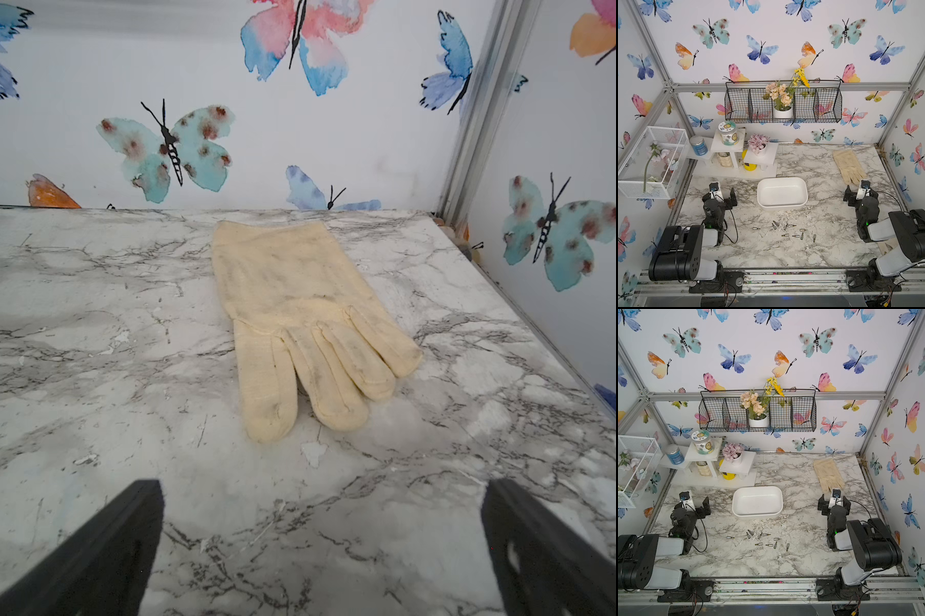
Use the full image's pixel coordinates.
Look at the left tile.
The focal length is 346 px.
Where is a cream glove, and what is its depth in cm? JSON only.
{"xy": [300, 319], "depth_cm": 26.8}
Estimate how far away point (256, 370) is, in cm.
23.4
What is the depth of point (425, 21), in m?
0.369
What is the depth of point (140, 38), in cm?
35.0
